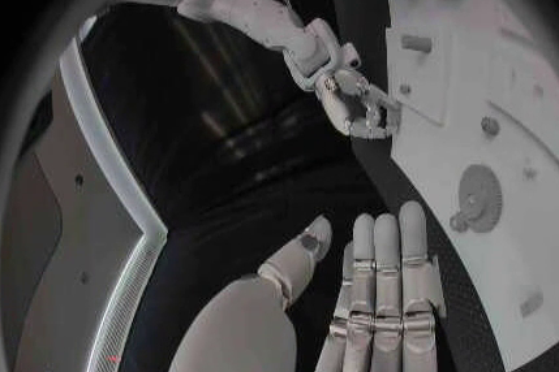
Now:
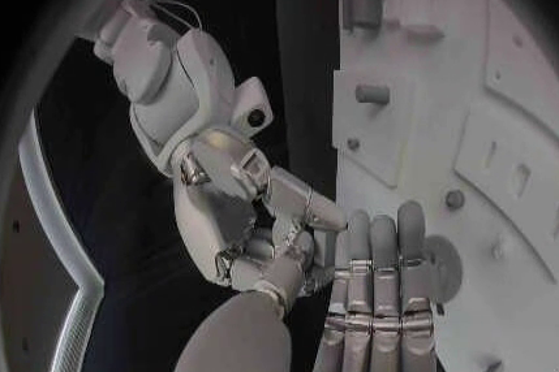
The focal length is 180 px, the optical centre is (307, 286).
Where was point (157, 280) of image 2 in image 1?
[216, 228]
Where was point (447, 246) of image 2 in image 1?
[487, 172]
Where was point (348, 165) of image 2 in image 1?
[402, 109]
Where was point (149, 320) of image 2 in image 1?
[206, 262]
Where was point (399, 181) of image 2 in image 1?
[445, 119]
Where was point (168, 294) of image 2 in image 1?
[227, 240]
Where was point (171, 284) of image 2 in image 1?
[230, 231]
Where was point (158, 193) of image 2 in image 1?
[220, 149]
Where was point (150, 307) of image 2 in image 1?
[208, 251]
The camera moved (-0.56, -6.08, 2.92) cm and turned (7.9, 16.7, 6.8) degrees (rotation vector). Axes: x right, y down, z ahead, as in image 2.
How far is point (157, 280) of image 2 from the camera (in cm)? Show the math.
In image 1: (216, 228)
Lens distortion: too large to triangulate
Depth ≈ 98.2 cm
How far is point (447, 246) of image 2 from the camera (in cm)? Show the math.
In image 1: (487, 172)
Lens distortion: too large to triangulate
Depth ≈ 14.2 cm
